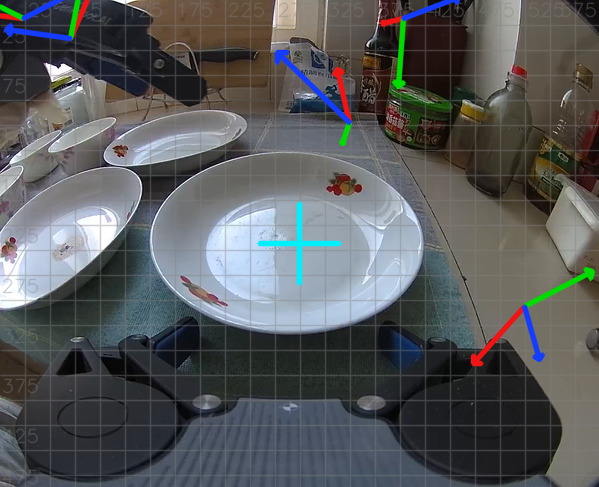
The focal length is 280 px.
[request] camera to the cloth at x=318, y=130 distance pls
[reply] roughly 372 millimetres
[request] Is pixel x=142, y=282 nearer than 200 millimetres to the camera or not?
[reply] yes
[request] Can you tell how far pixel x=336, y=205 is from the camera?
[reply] roughly 225 millimetres
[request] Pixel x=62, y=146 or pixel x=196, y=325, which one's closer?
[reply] pixel x=196, y=325
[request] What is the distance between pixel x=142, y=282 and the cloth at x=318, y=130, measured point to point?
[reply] roughly 316 millimetres
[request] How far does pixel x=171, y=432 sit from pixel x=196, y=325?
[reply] roughly 96 millimetres
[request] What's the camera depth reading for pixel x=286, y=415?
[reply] roughly 52 millimetres
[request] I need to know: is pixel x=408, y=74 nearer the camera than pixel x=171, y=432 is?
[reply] no
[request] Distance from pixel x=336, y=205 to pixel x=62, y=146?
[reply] roughly 388 millimetres
